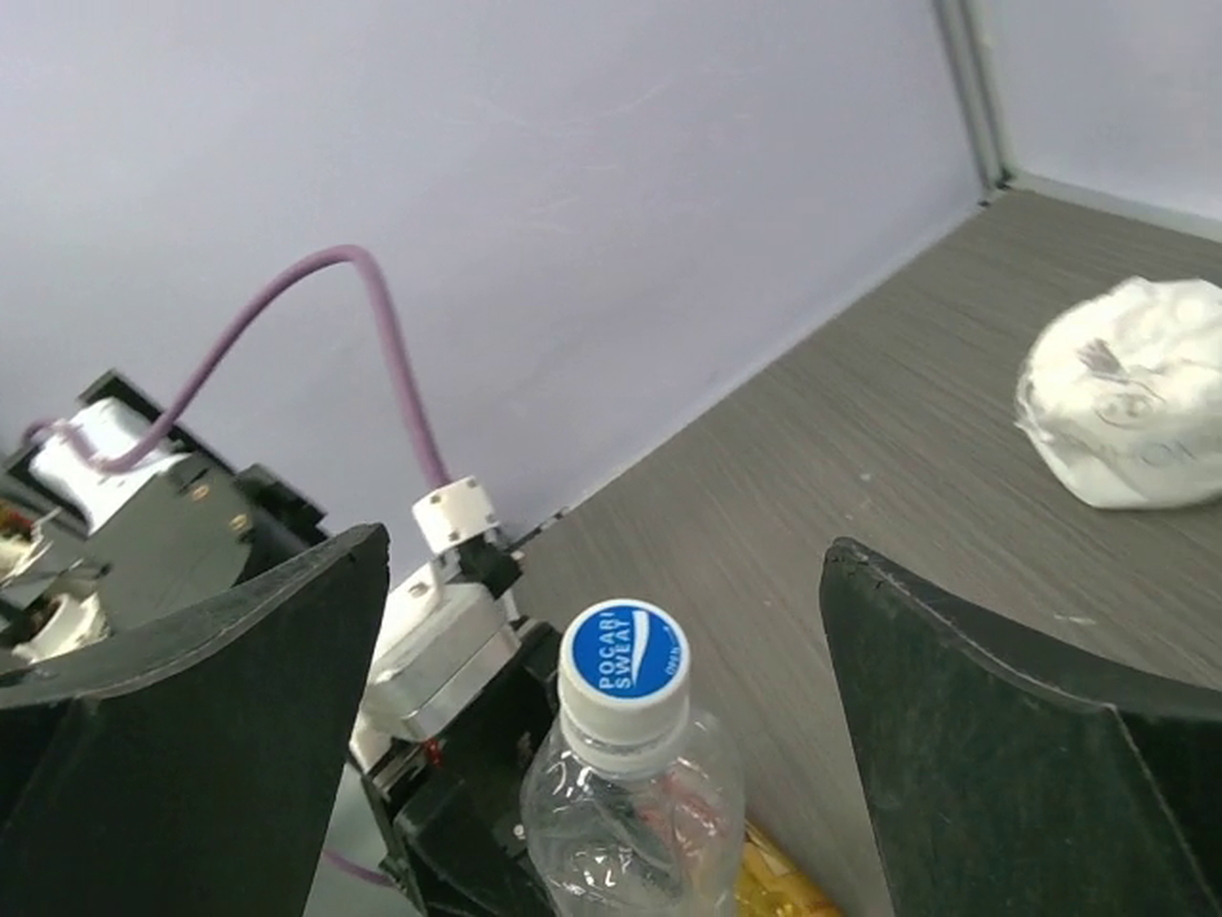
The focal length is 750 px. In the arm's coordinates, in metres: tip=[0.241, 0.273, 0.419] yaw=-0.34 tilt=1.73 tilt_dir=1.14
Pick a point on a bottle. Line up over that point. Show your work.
Bottle: at (634, 807)
Where the gripper would land: (675, 639)
Gap right in the image ≈ -0.030 m
Gap up in the image ≈ -0.016 m
Image right, in the arm's axes = (cos(yaw), sin(yaw)) = (cos(-0.34), sin(-0.34)) = (0.943, -0.333)
Image up, in the arm's axes = (-sin(yaw), cos(yaw)) = (0.333, 0.943)
Move = gap right · image right + gap up · image up = -0.030 · (0.943, -0.333) + (-0.016) · (0.333, 0.943) = (-0.034, -0.005) m
Goal = tip + move = (0.241, 0.273) + (-0.034, -0.005) = (0.207, 0.268) m
Distance to move = √((-0.034)² + (-0.005)²) = 0.034 m
Lined up before moving (within 0.02 m)? 0.034 ≥ 0.02, so no
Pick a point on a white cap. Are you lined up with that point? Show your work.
White cap: at (625, 658)
Where the gripper would land: (675, 639)
Gap right in the image ≈ -0.010 m
Gap up in the image ≈ -0.004 m
Image right, in the arm's axes = (cos(yaw), sin(yaw)) = (cos(-0.34), sin(-0.34)) = (0.943, -0.333)
Image up, in the arm's axes = (-sin(yaw), cos(yaw)) = (0.333, 0.943)
Move = gap right · image right + gap up · image up = -0.010 · (0.943, -0.333) + (-0.004) · (0.333, 0.943) = (-0.011, 0.000) m
Goal = tip + move = (0.241, 0.273) + (-0.011, 0.000) = (0.230, 0.273) m
Distance to move = √((-0.011)² + 0.000²) = 0.011 m
Lined up (within 0.02 m)? 0.011 < 0.02, so yes
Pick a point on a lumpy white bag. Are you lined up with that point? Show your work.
Lumpy white bag: at (1117, 402)
Where the gripper would land: (675, 639)
Gap right in the image ≈ 0.198 m
Gap up in the image ≈ 0.271 m
Image right, in the arm's axes = (cos(yaw), sin(yaw)) = (cos(-0.34), sin(-0.34)) = (0.943, -0.333)
Image up, in the arm's axes = (-sin(yaw), cos(yaw)) = (0.333, 0.943)
Move = gap right · image right + gap up · image up = 0.198 · (0.943, -0.333) + 0.271 · (0.333, 0.943) = (0.277, 0.190) m
Goal = tip + move = (0.241, 0.273) + (0.277, 0.190) = (0.518, 0.463) m
Distance to move = √(0.277² + 0.190²) = 0.336 m
Lined up (within 0.02 m)? 0.336 ≥ 0.02, so no
